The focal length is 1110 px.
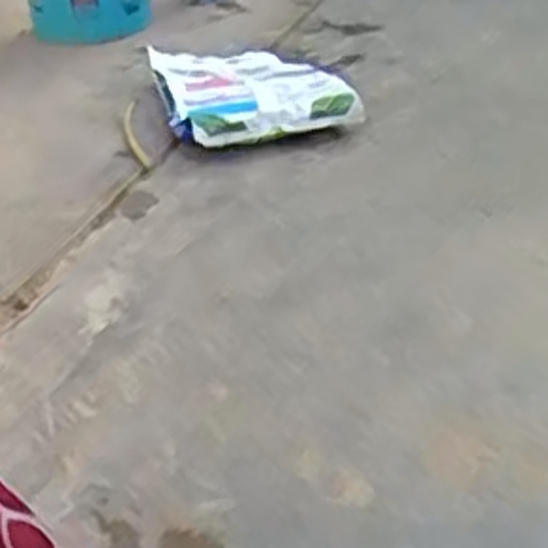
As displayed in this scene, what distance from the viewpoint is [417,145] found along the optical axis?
1.342m

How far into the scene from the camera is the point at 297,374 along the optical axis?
87.9 centimetres

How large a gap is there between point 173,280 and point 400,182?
12.22 inches

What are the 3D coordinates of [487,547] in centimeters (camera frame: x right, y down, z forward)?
(13.0, 16.8, 70.8)

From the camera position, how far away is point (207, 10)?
1977 mm

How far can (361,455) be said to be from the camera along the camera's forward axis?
0.779 meters

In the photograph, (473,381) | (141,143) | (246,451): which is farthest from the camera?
(141,143)

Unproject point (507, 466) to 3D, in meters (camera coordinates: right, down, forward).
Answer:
(0.157, 0.130, 0.778)

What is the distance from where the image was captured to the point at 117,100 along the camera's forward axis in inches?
58.67

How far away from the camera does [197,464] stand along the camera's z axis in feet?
2.552

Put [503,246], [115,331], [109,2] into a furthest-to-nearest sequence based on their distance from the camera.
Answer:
[109,2]
[503,246]
[115,331]

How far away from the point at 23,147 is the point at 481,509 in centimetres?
78.0

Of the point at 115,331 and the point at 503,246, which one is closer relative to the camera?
the point at 115,331

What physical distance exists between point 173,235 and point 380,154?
0.313 metres

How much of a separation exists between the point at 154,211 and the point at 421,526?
1.800 ft

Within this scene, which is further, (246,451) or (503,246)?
(503,246)

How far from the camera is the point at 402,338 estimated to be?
916mm

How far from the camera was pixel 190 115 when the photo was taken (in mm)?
1335

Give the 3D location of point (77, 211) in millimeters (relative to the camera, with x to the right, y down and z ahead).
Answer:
(-203, -65, 1134)

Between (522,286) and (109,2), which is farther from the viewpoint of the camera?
(109,2)

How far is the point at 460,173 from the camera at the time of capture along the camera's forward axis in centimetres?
126.5

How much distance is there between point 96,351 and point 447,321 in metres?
0.292

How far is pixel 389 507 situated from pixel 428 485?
3.7 cm
